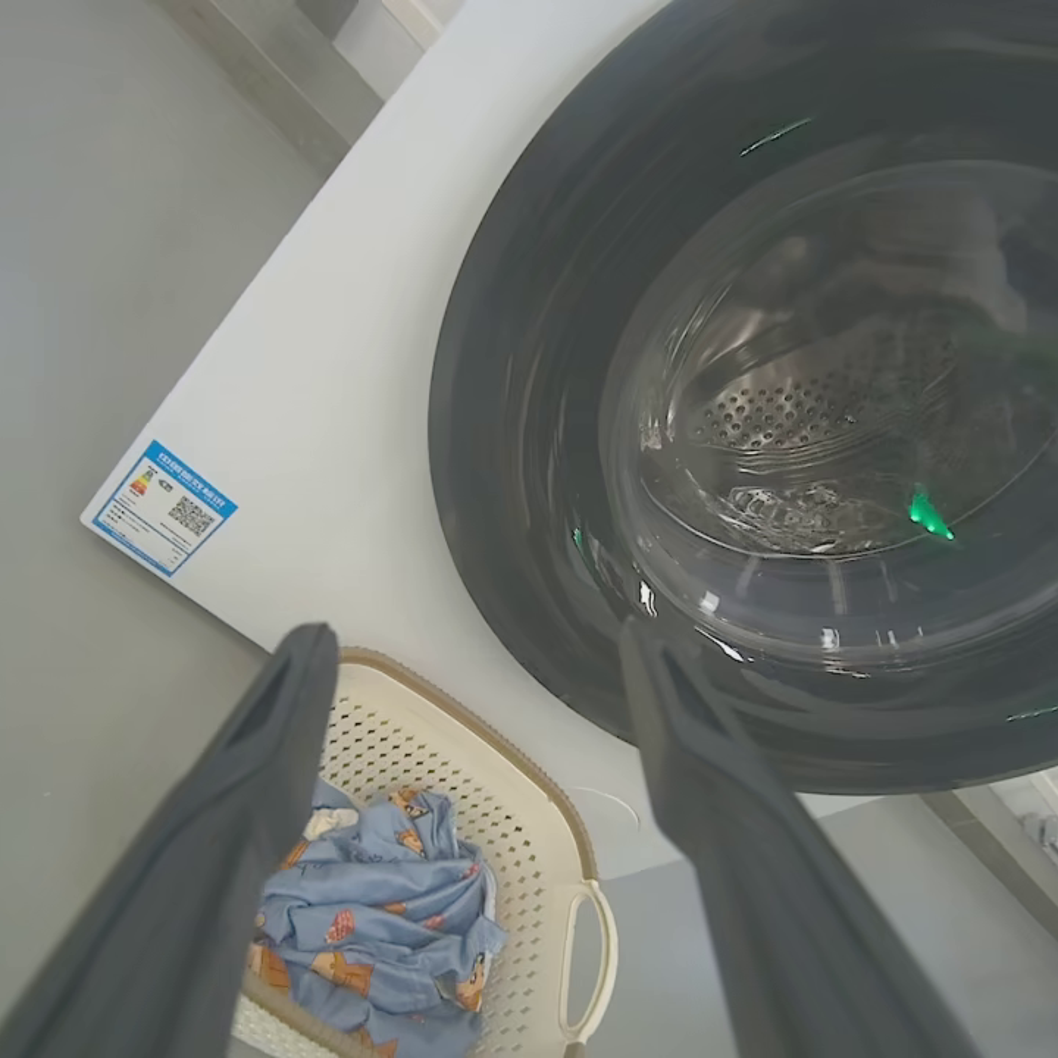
As the crow flies, the basket located at (404,739) to the small blue label located at (163,512) is 9.3 inches.
The basket appears at a camera distance of 21.4 inches.
Width-wise, the small blue label comes in at 2.7 inches.
